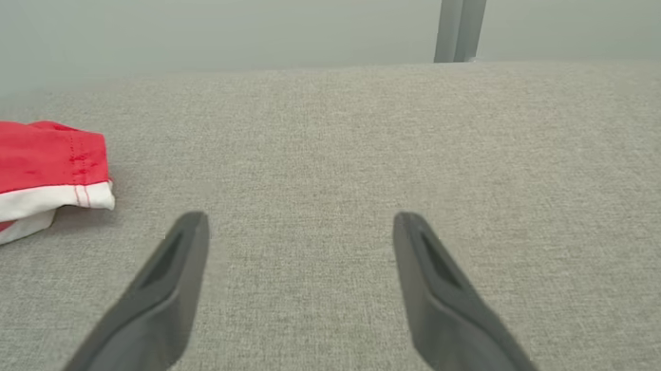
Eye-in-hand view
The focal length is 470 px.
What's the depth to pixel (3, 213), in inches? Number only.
8.4
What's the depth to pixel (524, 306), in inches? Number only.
7.9
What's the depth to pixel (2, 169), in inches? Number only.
8.8
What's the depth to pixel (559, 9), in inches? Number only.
27.2
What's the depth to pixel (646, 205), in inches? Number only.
9.8
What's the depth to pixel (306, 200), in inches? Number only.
9.8
